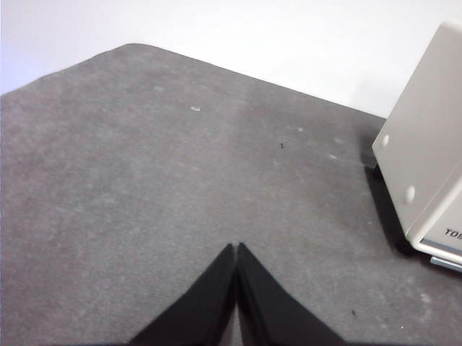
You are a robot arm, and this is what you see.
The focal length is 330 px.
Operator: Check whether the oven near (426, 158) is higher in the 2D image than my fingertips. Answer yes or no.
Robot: Yes.
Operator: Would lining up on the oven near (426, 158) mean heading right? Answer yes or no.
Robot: Yes
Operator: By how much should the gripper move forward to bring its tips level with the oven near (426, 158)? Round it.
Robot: Close to 20 cm.
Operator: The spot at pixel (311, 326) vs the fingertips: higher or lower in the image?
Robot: The spot at pixel (311, 326) is lower in the image.
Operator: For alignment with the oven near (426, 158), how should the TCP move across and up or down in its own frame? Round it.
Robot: Move the gripper 19 cm to the right and 3 cm down.
